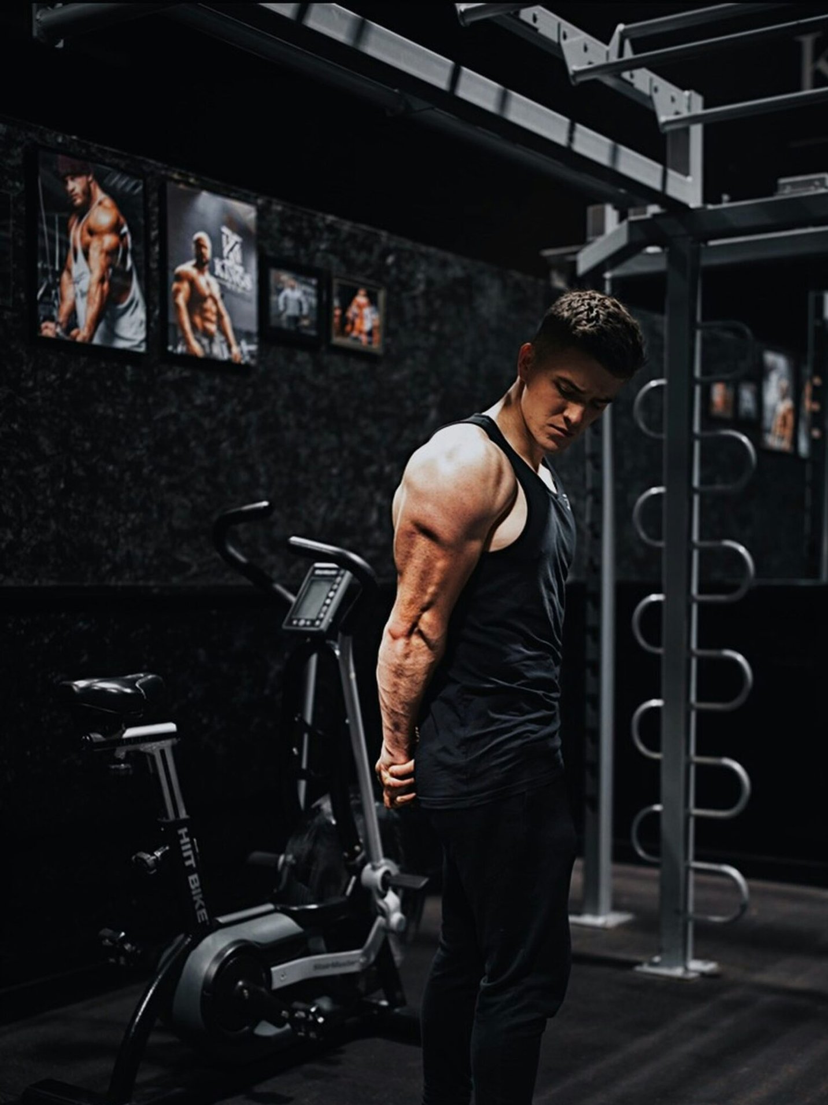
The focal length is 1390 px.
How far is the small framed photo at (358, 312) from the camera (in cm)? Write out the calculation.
Edge pixels: (358, 284), (358, 352)
Real size: about 22.7 cm
Size in the image = 352 - 284 = 68 px
Depth = focal length * real size / size in the image = 1390 * 22.7 / 68 = 464.0 cm
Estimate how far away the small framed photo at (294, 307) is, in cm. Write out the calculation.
Edge pixels: (294, 264), (294, 341)
Real size: about 24.3 cm
Size in the image = 341 - 264 = 77 px
Depth = focal length * real size / size in the image = 1390 * 24.3 / 77 = 438.7 cm
